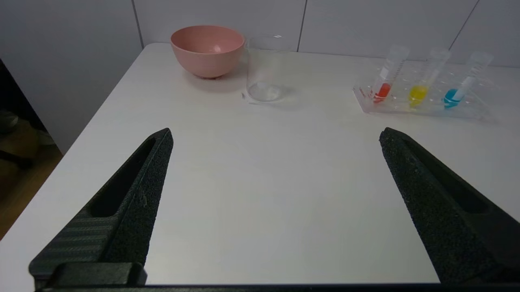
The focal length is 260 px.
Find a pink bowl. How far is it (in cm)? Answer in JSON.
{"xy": [206, 45], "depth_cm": 58.6}
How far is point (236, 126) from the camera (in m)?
0.447
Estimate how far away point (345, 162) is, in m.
0.402
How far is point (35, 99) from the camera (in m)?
0.824
